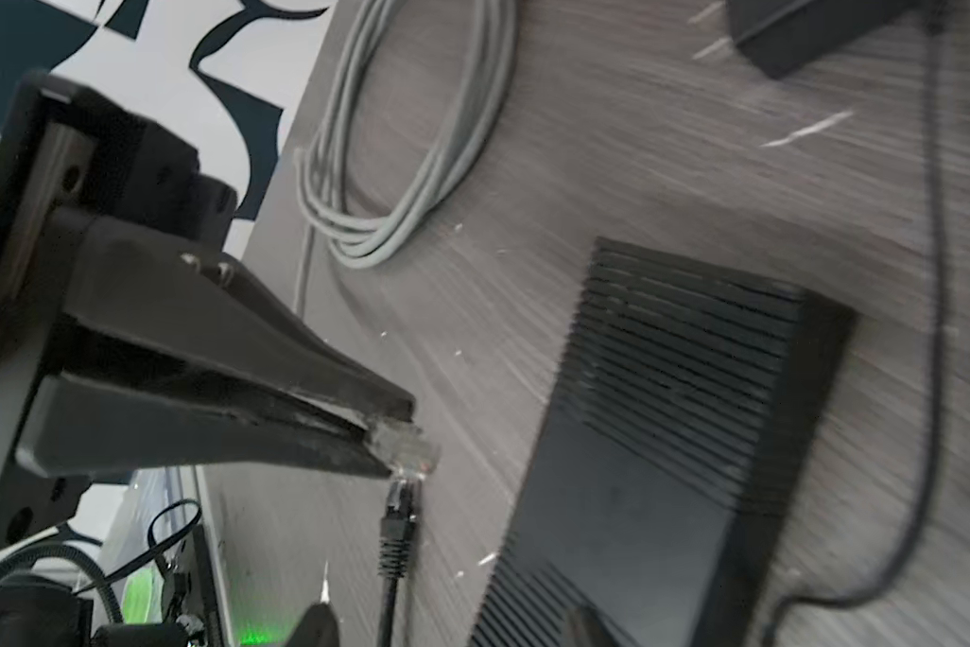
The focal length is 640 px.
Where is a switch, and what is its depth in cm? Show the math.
Position in the image: (663, 465)
Endpoints: (517, 497), (763, 578)
Apparent size = sqrt((763 - 517)^2 + (578 - 497)^2) = 259 px
True size ≈ 7.0 cm
Distance from the camera = focal length * true size / apparent size = 640 * 7.0 / 259 = 17.3 cm
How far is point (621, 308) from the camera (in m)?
0.18
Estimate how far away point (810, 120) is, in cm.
17.8
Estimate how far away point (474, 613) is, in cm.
24.0
